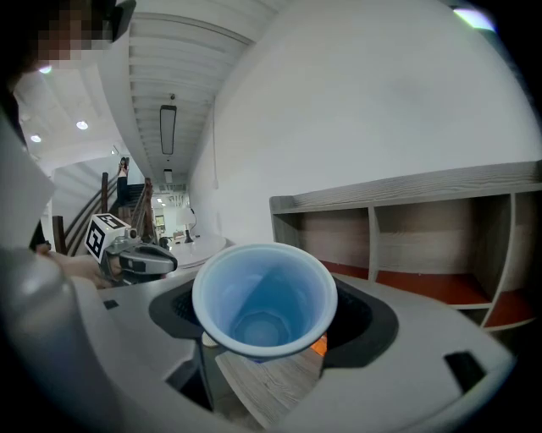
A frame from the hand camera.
Q1. How far does the spot at x=235, y=159 lie from the point of view of this shot (centimeters)? Roughly is fine.
A1. 95 centimeters or so.

Q2. How far does the spot at x=365, y=116 lie from the point of view of this shot (centimeters)? Roughly is fine.
A2. 28 centimeters or so.

Q3. How far does the spot at x=231, y=291 lie from the point of view of this shot (centimeters)? Roughly is fine.
A3. 9 centimeters or so.

Q4. How far does the spot at x=256, y=285 lie from the point of view of this shot (centimeters)? Roughly is fine.
A4. 10 centimeters or so.

Q5. How far does the spot at x=389, y=213 lie from the point of view of this shot (centimeters)? Roughly is fine.
A5. 27 centimeters or so.

